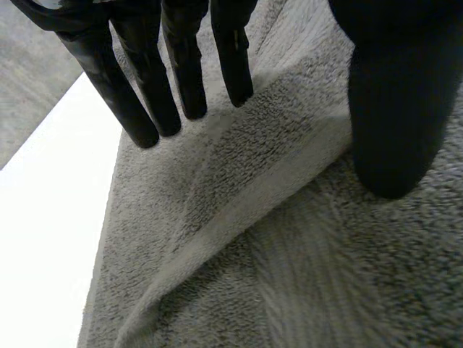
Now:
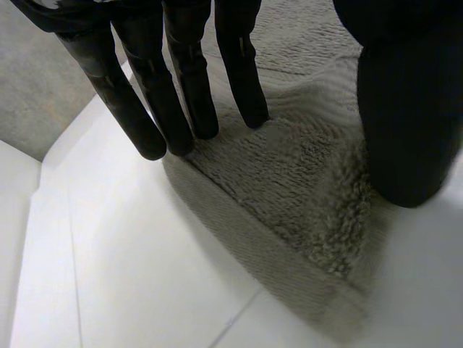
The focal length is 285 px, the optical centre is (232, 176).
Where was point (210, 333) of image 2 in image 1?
out of view
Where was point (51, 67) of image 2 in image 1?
out of view
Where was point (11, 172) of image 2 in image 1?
out of view
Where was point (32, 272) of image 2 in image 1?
out of view
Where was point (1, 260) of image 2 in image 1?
out of view
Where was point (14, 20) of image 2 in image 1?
out of view
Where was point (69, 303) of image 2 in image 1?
out of view
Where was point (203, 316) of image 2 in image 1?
out of view
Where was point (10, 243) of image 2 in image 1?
out of view
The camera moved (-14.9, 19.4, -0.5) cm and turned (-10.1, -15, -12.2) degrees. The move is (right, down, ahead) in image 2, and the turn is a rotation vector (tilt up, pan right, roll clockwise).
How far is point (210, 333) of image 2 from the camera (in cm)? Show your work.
Match in image 1: out of view, so can't triangulate
Depth by eye ≈ 11.5 cm
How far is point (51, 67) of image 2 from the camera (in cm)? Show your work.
Match in image 1: out of view, so can't triangulate
Depth by eye ≈ 50.4 cm
